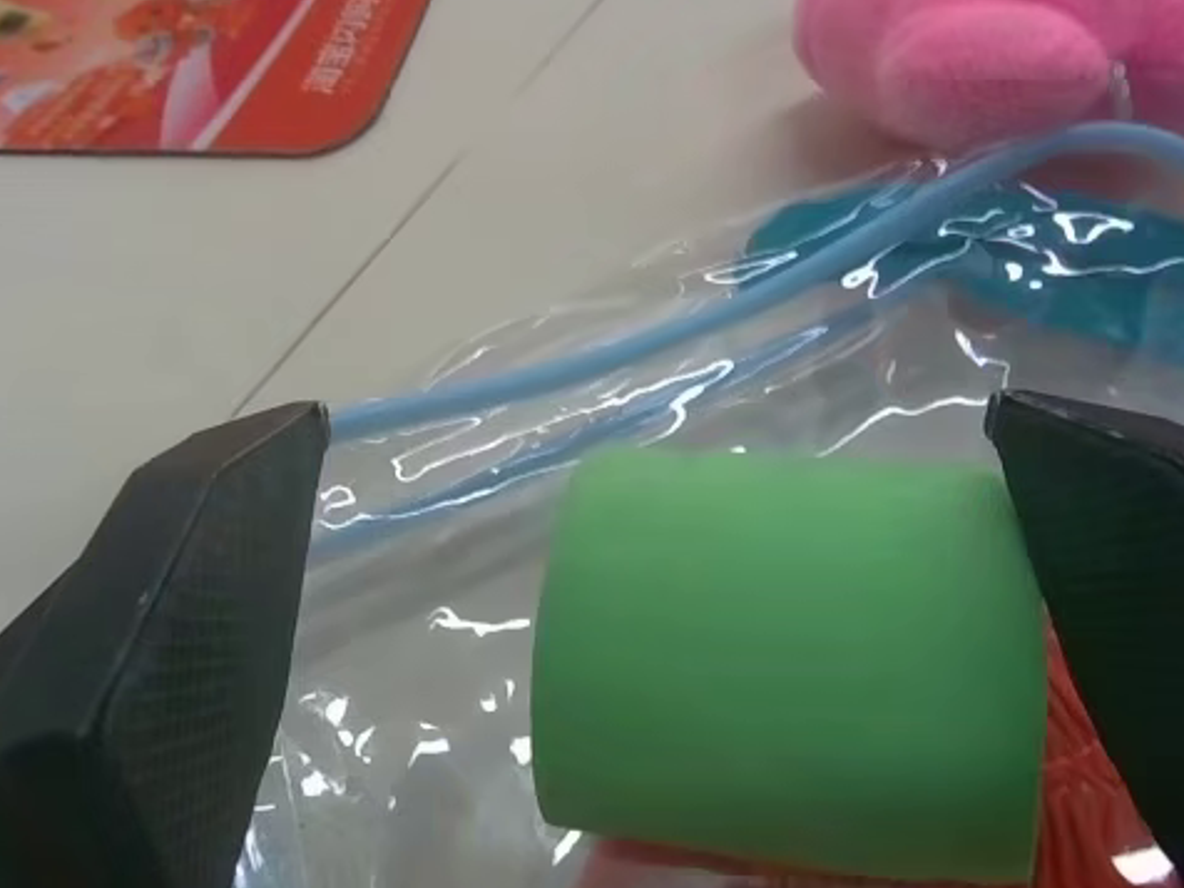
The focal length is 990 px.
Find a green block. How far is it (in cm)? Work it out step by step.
Pixel: (787, 670)
Edges: (533, 650), (1042, 679)
Size in pixels = sqrt((1042 - 533)^2 + (679 - 650)^2) = 510 px
Real size ≈ 4.6 cm
Depth = focal length * real size / size in pixels = 990 * 4.6 / 510 = 8.9 cm
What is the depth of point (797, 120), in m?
0.24
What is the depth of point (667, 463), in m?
0.11
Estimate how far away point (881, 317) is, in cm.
18.1
